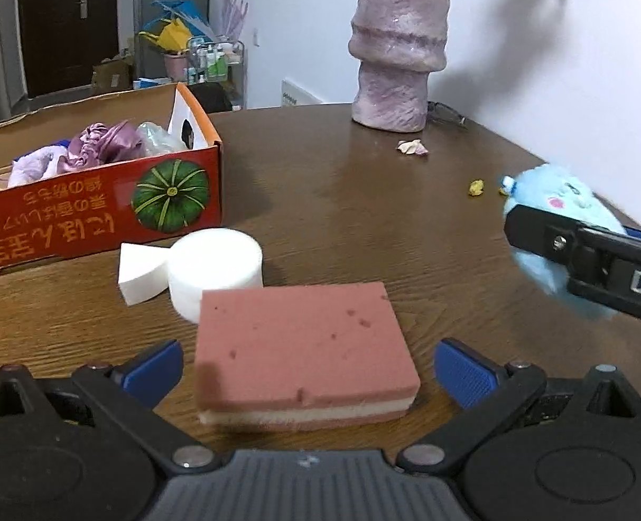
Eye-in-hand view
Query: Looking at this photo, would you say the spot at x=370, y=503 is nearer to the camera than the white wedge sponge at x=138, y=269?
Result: Yes.
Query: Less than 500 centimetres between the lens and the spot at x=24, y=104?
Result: Yes.
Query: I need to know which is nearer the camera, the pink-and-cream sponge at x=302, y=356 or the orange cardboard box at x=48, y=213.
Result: The pink-and-cream sponge.
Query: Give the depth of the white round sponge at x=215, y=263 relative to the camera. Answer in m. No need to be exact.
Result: 0.22 metres.
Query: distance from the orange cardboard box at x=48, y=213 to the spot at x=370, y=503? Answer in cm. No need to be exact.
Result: 28 centimetres.
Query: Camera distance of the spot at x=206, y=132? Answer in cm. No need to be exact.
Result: 29 centimetres.
